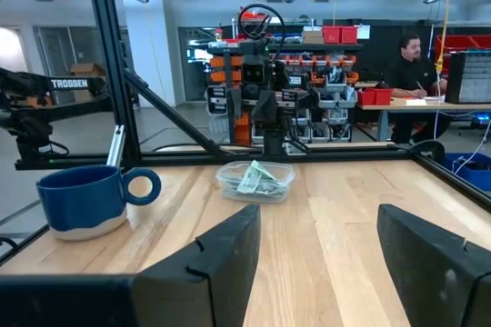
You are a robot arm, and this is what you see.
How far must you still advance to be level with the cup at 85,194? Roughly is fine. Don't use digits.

two hundred seventy-four millimetres

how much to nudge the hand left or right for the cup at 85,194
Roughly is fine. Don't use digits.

two hundred ninety-nine millimetres to the left

